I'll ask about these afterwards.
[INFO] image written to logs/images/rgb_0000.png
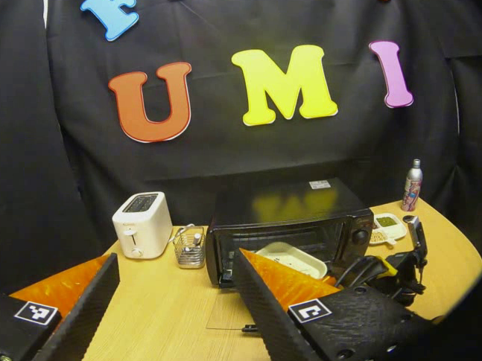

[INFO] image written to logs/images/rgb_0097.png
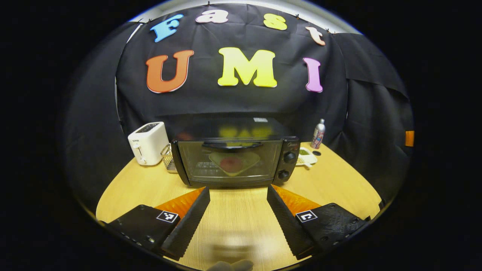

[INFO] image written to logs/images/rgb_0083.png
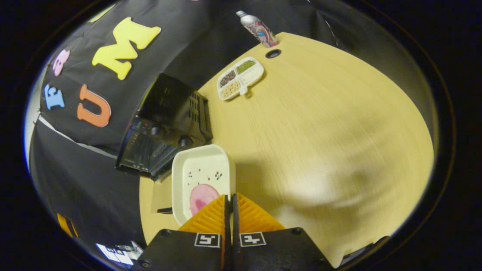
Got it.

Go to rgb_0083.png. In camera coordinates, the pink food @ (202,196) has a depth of 0.18 m.
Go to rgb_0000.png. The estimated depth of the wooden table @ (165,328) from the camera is 0.36 m.
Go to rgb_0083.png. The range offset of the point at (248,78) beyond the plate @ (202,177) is 0.14 m.
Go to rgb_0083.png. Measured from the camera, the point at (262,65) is 0.35 m away.
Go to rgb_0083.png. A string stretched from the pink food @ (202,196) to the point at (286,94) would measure 0.26 m.
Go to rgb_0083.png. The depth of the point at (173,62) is 0.48 m.
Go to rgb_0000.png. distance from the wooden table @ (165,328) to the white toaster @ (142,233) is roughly 0.28 m
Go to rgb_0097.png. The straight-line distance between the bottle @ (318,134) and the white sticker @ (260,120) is 0.35 m.
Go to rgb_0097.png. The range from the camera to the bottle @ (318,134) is 0.52 m.
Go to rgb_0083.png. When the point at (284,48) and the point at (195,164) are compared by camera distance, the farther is the point at (284,48).
